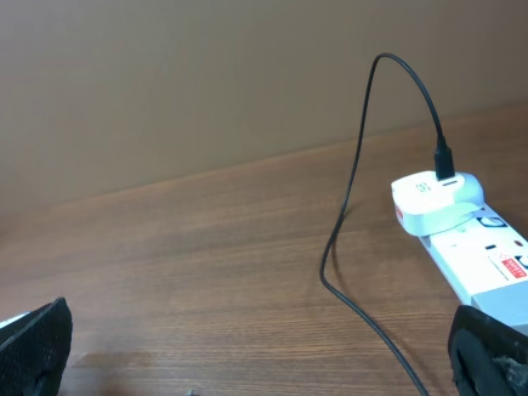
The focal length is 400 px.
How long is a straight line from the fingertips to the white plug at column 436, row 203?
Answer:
26.4 centimeters
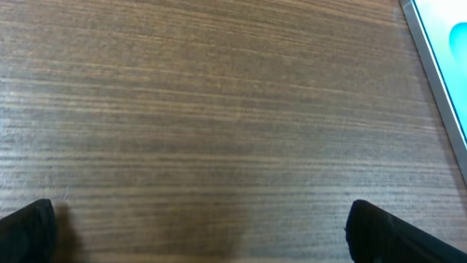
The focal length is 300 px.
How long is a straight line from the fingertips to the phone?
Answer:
19.5 centimeters
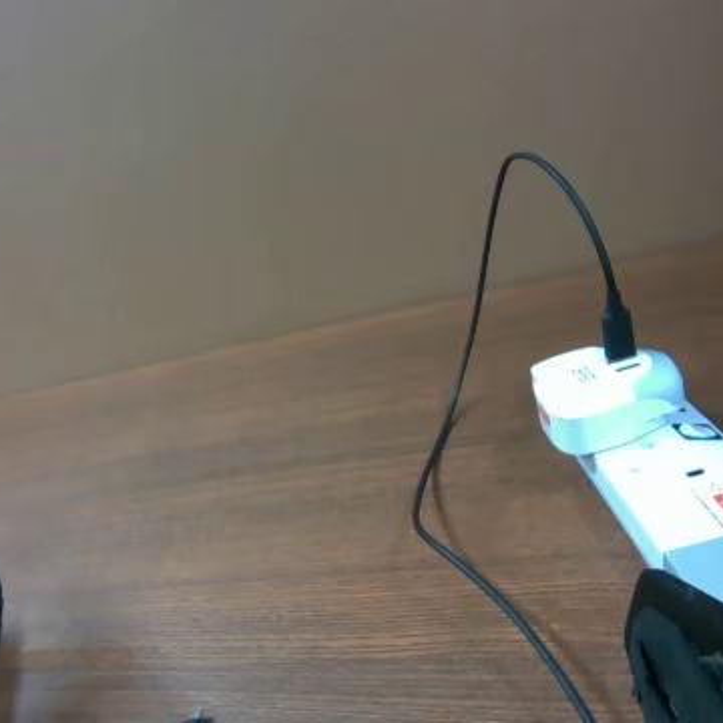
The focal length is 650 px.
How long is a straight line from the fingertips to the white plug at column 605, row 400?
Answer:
26.4 centimeters
